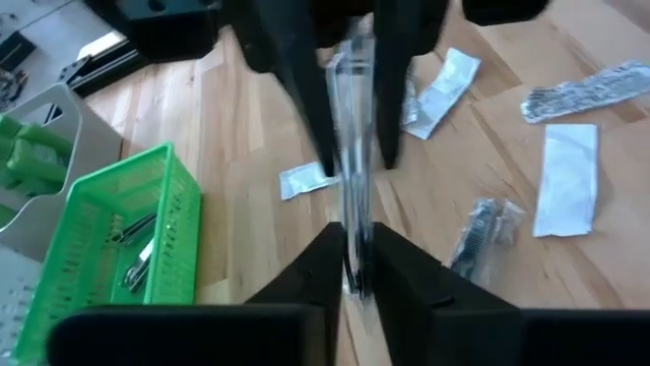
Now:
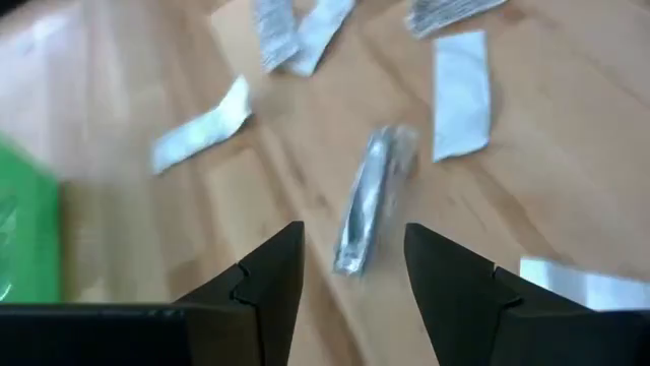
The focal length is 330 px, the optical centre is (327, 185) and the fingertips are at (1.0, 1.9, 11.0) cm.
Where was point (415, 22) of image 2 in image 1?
[531, 109]
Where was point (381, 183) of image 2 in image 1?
[482, 249]
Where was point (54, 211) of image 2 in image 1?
[197, 214]
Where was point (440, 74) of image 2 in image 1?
[547, 158]
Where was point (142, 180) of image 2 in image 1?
[271, 202]
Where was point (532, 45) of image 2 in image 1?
[649, 145]
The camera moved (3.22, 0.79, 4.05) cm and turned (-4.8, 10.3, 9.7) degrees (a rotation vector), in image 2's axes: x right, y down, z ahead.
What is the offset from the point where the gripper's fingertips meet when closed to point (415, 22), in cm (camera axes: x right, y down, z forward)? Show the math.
Same point in image 1: (531, 109)
Lens distortion: small
Corrected for the turn = (531, 109) rotated by (4.8, -10.3, -9.7) degrees = (444, 60)
Shift in y = 60 - 22 = 38 px
Pixels from centre = 60 - 185 = -125 px
Depth = (focal length * move down - pixels from centre * move ahead) / shift = (330 * 0.79 - (-125) * 4.05) / 38 = (260.7 - (-506.25)) / 38 = 766.95 / 38 = 20.2 cm
Right of the camera = (x - centre x) * depth / focal length = (415 - 327) * 20.2 / 330 = 5.4 cm
Down from the camera = (y - centre y) * depth / focal length = (22 - 185) * 20.2 / 330 = -10.0 cm
Offset = (right, down, depth) - fingertips = (5.4, -10.0, 20.2) - (1.0, 1.9, 11.0) = (4.4, -11.9, 9.2) cm
Between the fingers? no
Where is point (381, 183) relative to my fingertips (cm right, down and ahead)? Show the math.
Same point in image 1: (482, 249)
Lens distortion: small
Corrected for the turn = (482, 249) rotated by (4.8, -10.3, -9.7) degrees = (419, 197)
Shift in x = 419 - 381 = 38 px
Pixels from centre = 419 - 327 = 92 px
Depth = (focal length * move right - pixels from centre * move ahead) / shift = (330 * 3.22 - 92 * 4.05) / 38 = (1062.6 - 372.6) / 38 = 690 / 38 = 18.2 cm
Right of the camera = (x - centre x) * depth / focal length = (381 - 327) * 18.2 / 330 = 3.0 cm
Down from the camera = (y - centre y) * depth / focal length = (183 - 185) * 18.2 / 330 = -0.1 cm
Offset = (right, down, depth) - fingertips = (3.0, -0.1, 18.2) - (1.0, 1.9, 11.0) = (2.0, -2.0, 7.2) cm
Between the fingers? no
